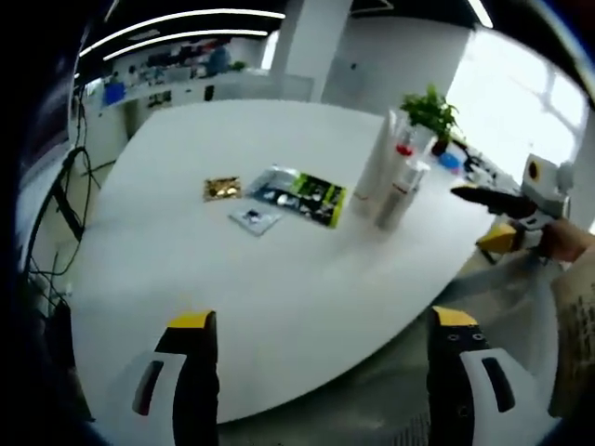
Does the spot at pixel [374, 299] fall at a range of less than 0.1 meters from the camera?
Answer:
No
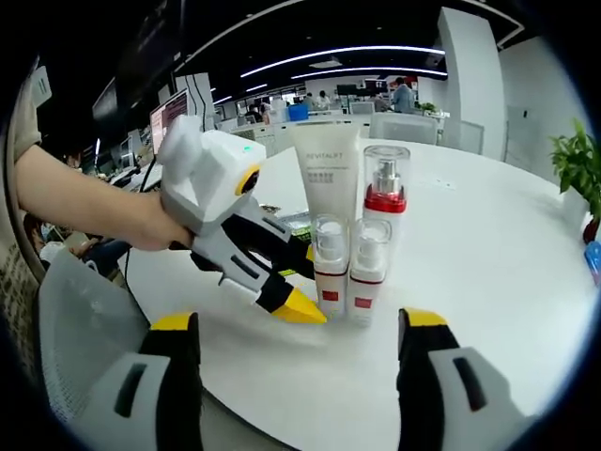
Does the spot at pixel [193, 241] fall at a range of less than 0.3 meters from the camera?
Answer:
Yes
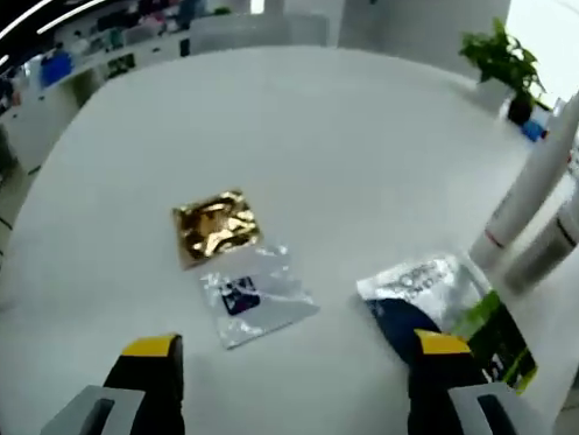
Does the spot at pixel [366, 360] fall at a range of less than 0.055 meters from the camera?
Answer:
No
